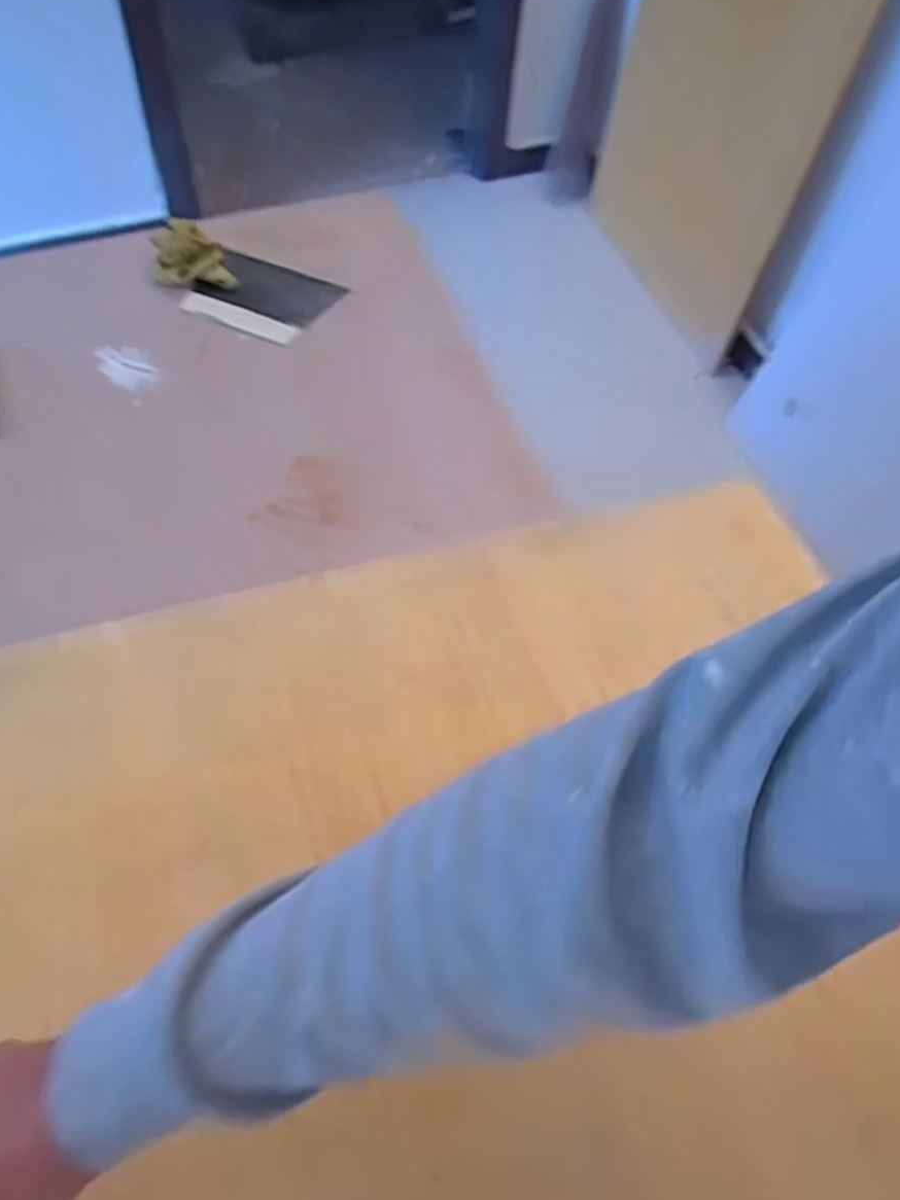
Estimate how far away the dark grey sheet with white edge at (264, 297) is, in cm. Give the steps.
Edge pixels: (181, 304), (347, 289)
True size ≈ 16.2 cm
Size in the image = √((347 − 181)² + (304 − 289)²) = 167 px
Focal length ≈ 810 px
Distance from the camera = focal length × true size ÷ size in the image = 810 × 16.2 ÷ 167 = 78.6 cm
